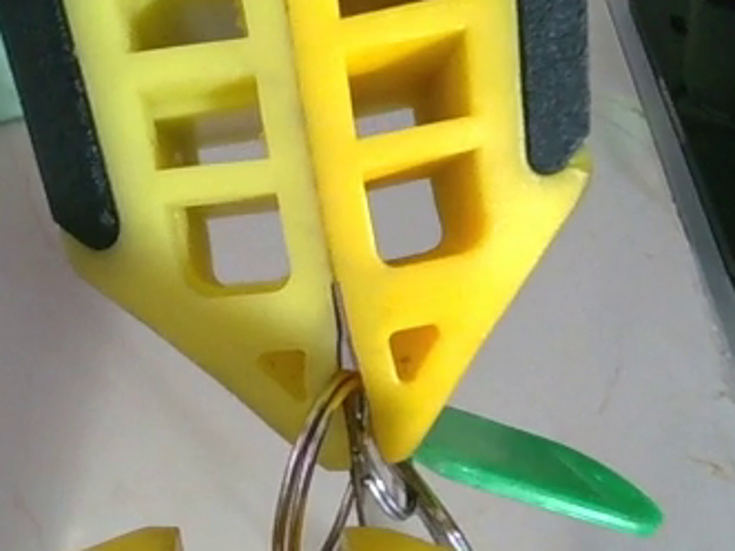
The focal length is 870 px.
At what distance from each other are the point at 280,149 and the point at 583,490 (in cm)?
6.6

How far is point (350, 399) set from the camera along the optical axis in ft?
0.298

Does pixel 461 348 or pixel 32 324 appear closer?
pixel 461 348

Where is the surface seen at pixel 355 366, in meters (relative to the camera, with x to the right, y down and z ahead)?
(-0.001, 0.009, 0.090)

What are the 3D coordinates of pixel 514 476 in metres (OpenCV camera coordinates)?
(0.018, 0.026, 0.116)

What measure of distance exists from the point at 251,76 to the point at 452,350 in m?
0.034

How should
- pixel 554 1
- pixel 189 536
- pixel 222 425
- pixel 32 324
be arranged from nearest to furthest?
pixel 554 1 < pixel 189 536 < pixel 222 425 < pixel 32 324

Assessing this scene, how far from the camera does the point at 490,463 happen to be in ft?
0.380

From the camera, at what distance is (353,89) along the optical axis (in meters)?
0.086

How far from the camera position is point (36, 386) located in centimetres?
36.0

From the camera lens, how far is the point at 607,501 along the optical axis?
12.0 cm

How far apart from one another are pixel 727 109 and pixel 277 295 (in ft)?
1.093

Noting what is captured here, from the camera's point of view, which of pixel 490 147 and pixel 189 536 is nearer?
pixel 490 147

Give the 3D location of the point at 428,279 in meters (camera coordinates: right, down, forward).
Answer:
(0.006, 0.000, 0.087)

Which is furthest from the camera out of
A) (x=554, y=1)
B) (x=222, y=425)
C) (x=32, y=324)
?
(x=32, y=324)

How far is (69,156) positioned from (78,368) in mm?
304

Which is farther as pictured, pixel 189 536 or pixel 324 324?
pixel 189 536

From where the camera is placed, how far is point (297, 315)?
0.087 m

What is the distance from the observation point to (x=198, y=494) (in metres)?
0.317

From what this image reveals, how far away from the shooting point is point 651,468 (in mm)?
302

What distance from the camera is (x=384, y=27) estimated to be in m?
0.077
